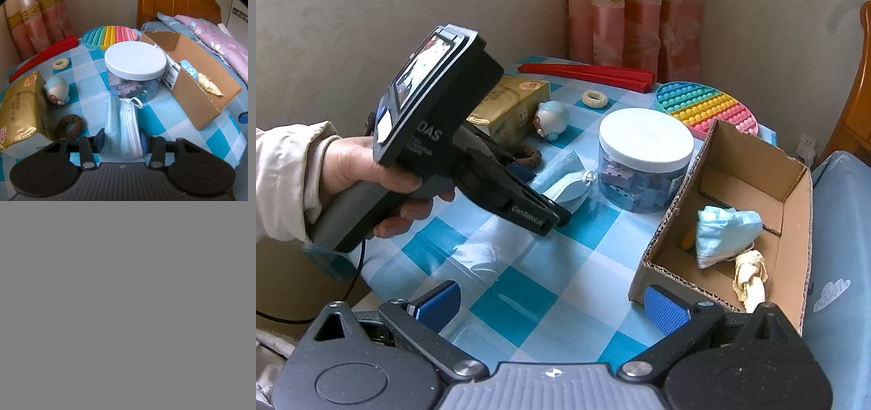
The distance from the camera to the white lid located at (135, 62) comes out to 6.2 in.
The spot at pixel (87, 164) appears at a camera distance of 2.4 in.
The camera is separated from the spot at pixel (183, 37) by 9.9 in.
